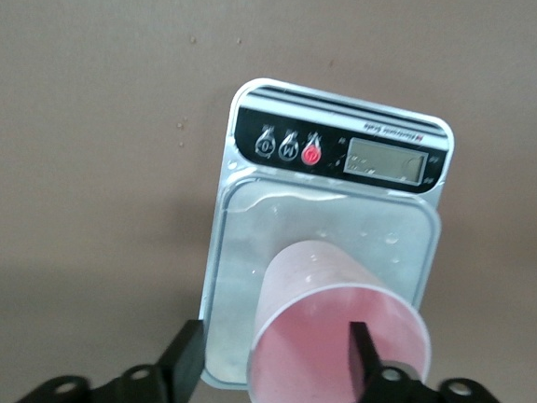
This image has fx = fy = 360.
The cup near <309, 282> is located 3 centimeters from the end effector's fingertips.
